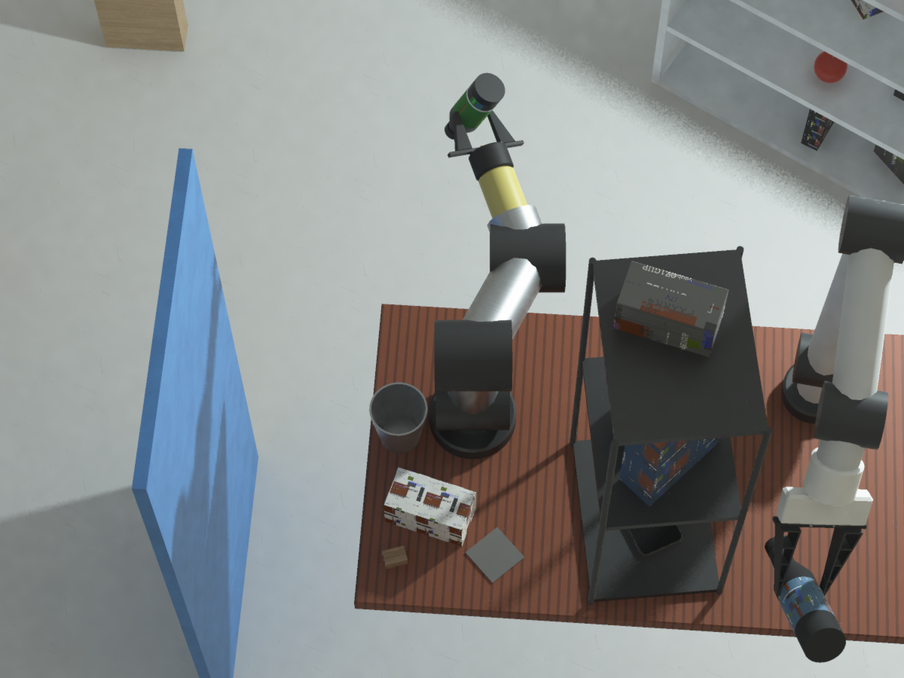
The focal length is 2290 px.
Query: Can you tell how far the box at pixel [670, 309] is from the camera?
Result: Around 293 cm
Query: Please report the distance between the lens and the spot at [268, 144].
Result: Around 468 cm
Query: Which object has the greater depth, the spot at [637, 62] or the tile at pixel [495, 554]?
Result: The spot at [637, 62]
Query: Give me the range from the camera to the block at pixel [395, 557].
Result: Around 352 cm
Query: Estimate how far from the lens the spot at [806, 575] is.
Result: Around 320 cm
